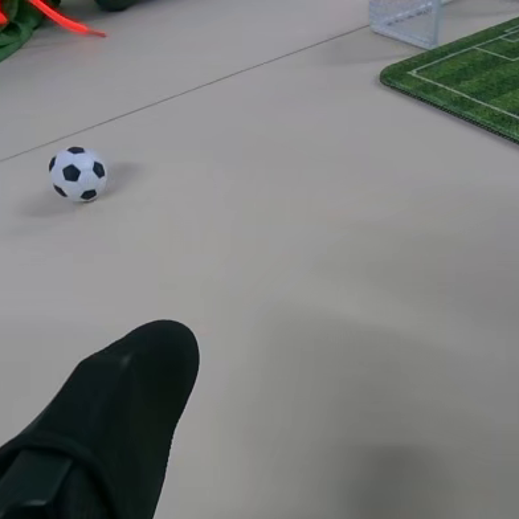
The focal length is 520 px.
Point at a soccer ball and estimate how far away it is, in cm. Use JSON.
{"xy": [78, 171], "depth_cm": 22.6}
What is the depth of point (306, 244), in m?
0.189
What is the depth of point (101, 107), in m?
0.316
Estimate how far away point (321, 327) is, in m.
0.158
